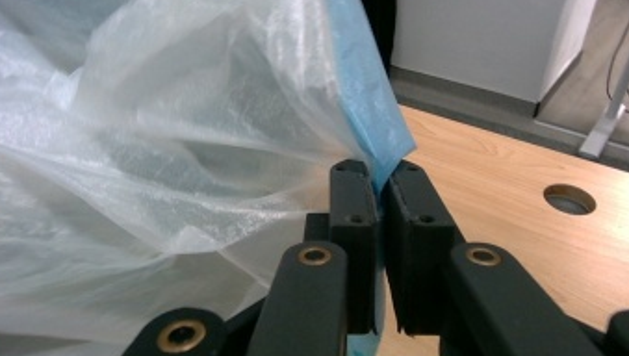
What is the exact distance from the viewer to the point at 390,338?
29.6 centimetres

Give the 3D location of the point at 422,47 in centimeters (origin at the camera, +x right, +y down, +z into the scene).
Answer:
(49.5, -59.9, 180.5)

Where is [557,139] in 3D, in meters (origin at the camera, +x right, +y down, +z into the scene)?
(0.960, -0.150, 1.527)

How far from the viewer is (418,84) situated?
1915mm

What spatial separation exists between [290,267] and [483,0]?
5.873ft

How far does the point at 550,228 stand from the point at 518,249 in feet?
0.15

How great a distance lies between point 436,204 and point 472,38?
1.80 metres

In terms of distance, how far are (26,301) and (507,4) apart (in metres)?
1.76

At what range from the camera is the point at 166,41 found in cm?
17.5

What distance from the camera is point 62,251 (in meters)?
0.17

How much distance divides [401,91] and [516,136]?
0.57 m

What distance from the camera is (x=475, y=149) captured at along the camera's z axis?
48.0cm

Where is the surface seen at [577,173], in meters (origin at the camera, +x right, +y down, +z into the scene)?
(0.294, -0.005, 0.431)

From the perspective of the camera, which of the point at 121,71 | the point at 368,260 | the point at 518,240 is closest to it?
the point at 368,260

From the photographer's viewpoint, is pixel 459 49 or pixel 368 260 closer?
pixel 368 260

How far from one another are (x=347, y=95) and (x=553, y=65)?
6.218 ft

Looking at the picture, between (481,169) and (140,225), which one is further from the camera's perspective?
(481,169)

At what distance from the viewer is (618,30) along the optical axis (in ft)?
7.87

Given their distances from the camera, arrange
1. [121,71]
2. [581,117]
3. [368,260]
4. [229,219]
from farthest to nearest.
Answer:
[581,117]
[121,71]
[229,219]
[368,260]

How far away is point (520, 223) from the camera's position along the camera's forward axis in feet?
1.24

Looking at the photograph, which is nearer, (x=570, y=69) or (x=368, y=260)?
(x=368, y=260)

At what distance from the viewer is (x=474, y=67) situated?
1.72 meters

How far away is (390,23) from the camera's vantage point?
1.75 metres
